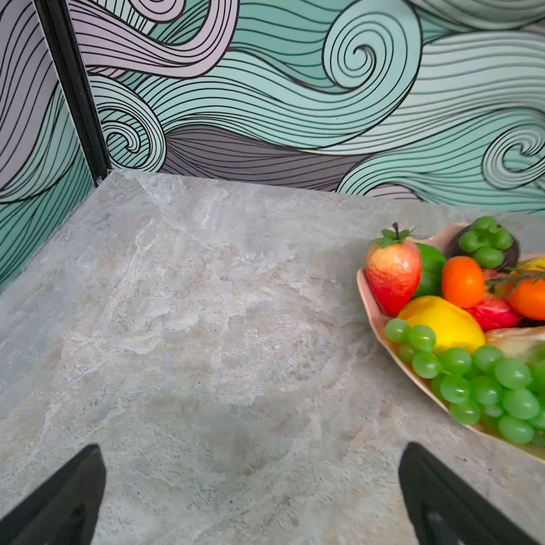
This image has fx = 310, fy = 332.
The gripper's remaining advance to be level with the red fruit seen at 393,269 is 18.8 centimeters.
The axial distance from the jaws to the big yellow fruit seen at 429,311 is 16.0 centimeters.
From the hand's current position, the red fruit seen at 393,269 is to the right.
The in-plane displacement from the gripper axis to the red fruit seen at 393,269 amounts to 13.0 centimeters right and 2.8 centimeters down.
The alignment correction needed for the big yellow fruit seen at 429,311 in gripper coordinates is 15.5 centimeters right and 5.2 centimeters down.
